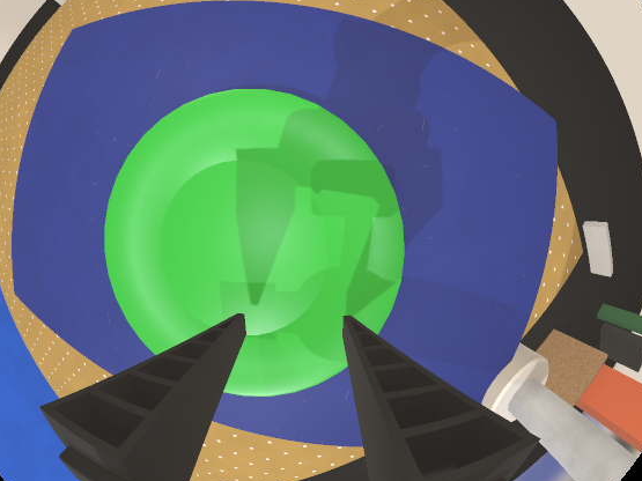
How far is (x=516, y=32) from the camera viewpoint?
0.954 meters

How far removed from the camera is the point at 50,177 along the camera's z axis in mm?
133

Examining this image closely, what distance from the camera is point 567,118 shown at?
103.8 cm

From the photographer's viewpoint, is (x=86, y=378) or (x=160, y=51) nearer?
(x=160, y=51)

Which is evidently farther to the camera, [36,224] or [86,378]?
[86,378]

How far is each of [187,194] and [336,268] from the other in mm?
106

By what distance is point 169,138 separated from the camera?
0.421 ft

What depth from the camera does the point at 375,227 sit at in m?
0.142

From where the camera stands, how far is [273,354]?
15.1 centimetres

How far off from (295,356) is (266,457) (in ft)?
0.469

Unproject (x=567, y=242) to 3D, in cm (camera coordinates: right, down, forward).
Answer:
(26.3, 0.7, 17.3)

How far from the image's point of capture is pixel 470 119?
0.153m

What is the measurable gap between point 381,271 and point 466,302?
86 millimetres

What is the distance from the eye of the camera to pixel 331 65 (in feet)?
0.471

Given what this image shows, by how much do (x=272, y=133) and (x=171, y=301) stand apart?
13.0cm

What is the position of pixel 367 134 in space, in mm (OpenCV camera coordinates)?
(31, -69, 150)
